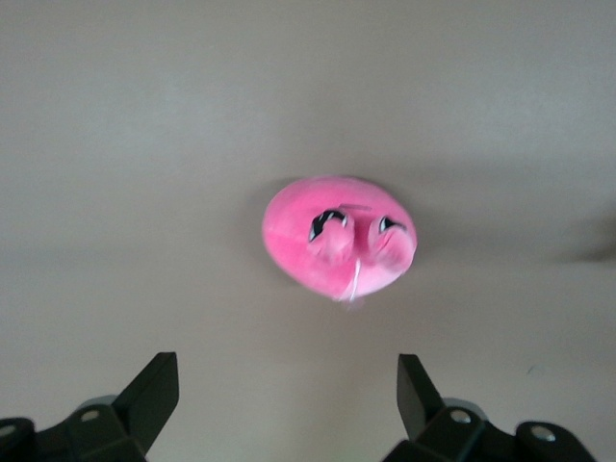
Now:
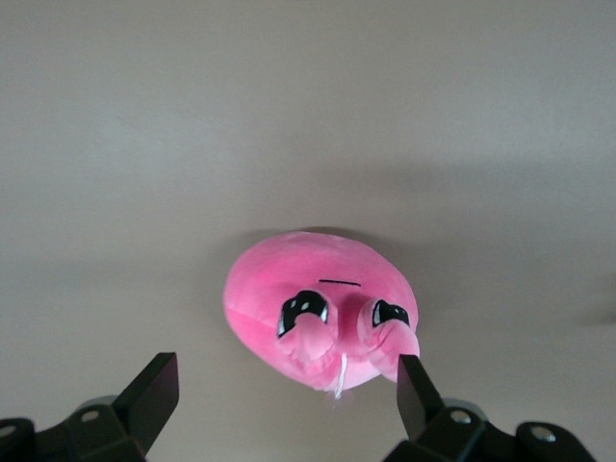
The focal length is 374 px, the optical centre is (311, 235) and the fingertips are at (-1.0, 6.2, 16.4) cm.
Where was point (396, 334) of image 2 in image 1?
[395, 237]
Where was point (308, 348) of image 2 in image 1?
[333, 241]
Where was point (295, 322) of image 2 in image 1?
[323, 227]
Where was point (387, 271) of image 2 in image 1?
[393, 203]
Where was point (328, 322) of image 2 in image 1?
[347, 228]
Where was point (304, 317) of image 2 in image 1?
[330, 221]
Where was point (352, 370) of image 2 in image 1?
[364, 274]
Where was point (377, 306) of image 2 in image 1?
[383, 219]
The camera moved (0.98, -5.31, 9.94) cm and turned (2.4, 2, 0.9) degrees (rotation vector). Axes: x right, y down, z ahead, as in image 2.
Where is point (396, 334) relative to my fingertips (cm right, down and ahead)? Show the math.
Match in image 1: (395, 237)
Lens distortion: small
Corrected for the turn = (395, 237) rotated by (-2.4, -2, -0.9) degrees = (382, 251)
Shift in y = 251 − 334 = -83 px
Pixels from centre = 251 − 235 = 16 px
Depth = (focal length × move down − pixels from centre × move ahead) / shift = (374 × (-5.31) − 16 × 9.94) / (-83) = (-1985.94 − 159.04) / (-83) = -2144.98 / (-83) = 25.8 cm
Right of the camera = (x − centre x) × depth / focal length = (396 − 311) × 25.8 / 374 = 5.9 cm
Down from the camera = (y − centre y) × depth / focal length = (334 − 235) × 25.8 / 374 = 6.8 cm
From the fingertips = (right, down, depth) − fingertips = (5.9, 6.8, 25.8) − (-1.0, 6.2, 16.4) = (6.9, 0.6, 9.4) cm
Between the fingers? no
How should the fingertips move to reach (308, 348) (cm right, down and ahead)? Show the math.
Match in image 1: (333, 241)
Lens distortion: small
Corrected for the turn = (333, 241) rotated by (-2.4, -2, -0.9) degrees = (320, 256)
Shift in y = 256 − 348 = -92 px
Pixels from centre = 256 − 235 = 21 px
Depth = (focal length × move down − pixels from centre × move ahead) / shift = (374 × (-5.31) − 21 × 9.94) / (-92) = (-1985.94 − 208.74) / (-92) = -2194.68 / (-92) = 23.9 cm
Right of the camera = (x − centre x) × depth / focal length = (308 − 311) × 23.9 / 374 = -0.2 cm
Down from the camera = (y − centre y) × depth / focal length = (348 − 235) × 23.9 / 374 = 7.2 cm
From the fingertips = (right, down, depth) − fingertips = (-0.2, 7.2, 23.9) − (-1.0, 6.2, 16.4) = (0.8, 1.0, 7.5) cm
Between the fingers? no
